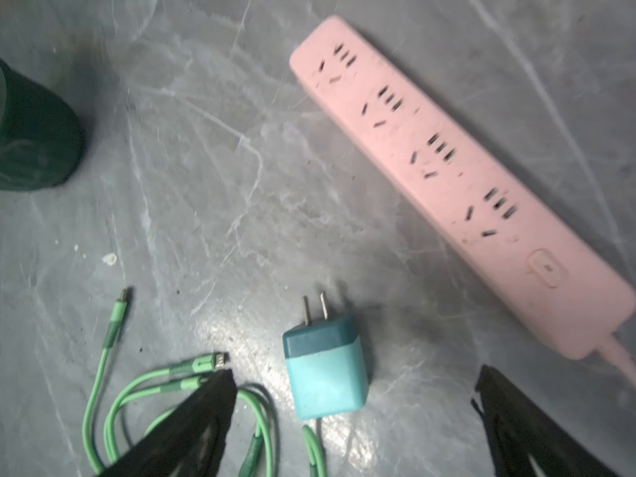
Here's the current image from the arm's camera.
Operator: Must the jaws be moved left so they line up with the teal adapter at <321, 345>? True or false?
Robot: True
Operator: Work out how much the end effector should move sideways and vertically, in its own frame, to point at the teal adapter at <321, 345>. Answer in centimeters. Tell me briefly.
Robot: Go 1.6 centimeters to the left and 3.0 centimeters down.
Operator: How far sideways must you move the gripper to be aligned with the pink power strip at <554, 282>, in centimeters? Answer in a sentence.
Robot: For the fingers to line up with the pink power strip at <554, 282>, the hand should shift 9.9 centimeters to the right.
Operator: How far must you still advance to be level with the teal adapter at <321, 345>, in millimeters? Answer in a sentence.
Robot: The gripper's remaining advance to be level with the teal adapter at <321, 345> is 43 millimeters.
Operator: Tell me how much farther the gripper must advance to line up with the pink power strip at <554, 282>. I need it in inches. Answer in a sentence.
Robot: Ignoring sideways offset, the pink power strip at <554, 282> is ahead of the fingertips along the gripper's pointing direction by 1.8 inches.
